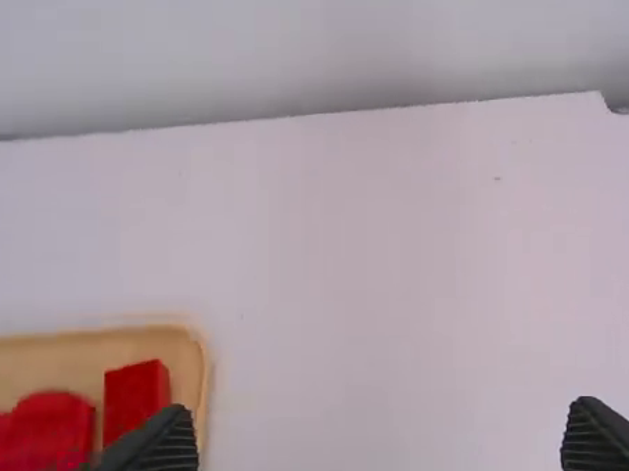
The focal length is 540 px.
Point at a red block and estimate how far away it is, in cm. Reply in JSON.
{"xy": [137, 388], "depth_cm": 29.7}
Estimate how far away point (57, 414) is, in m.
0.29
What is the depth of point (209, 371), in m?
0.34
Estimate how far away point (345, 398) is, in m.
0.32
